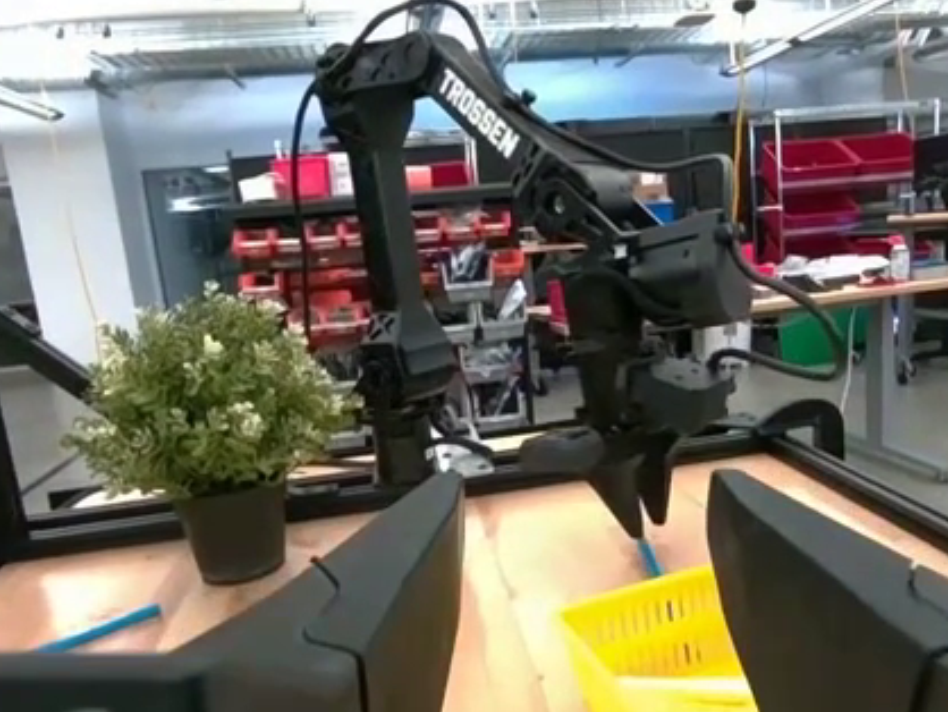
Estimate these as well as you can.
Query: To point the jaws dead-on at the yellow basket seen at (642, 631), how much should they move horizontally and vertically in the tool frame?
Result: 2.2 inches right and 8.1 inches down
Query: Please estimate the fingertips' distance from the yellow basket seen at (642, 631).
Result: Around 12.0 inches
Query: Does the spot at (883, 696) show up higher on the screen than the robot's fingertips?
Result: No
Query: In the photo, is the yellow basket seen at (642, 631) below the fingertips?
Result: Yes
